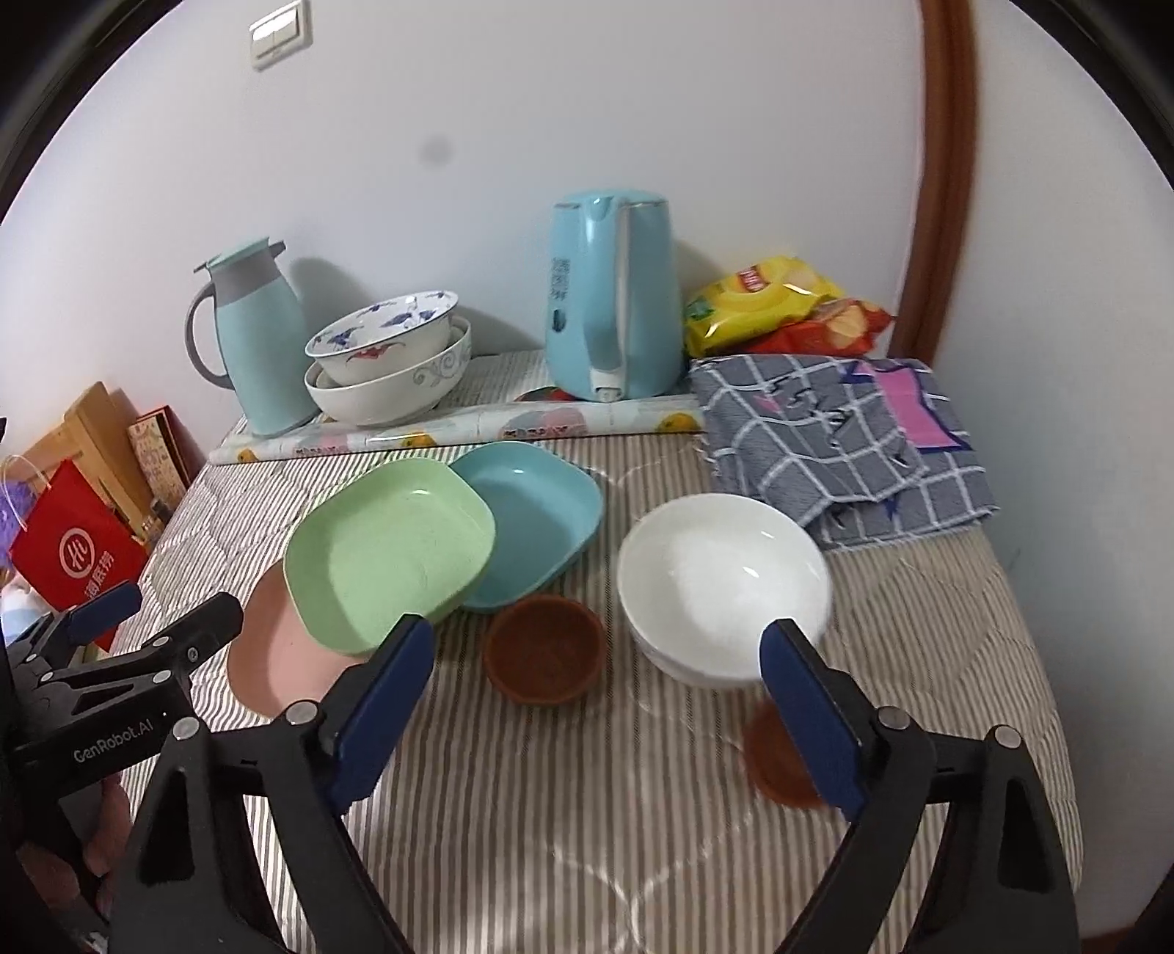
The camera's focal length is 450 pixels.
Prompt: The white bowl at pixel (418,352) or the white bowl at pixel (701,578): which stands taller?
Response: white bowl at pixel (418,352)

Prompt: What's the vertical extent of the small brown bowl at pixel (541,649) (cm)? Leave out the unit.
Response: 2.6

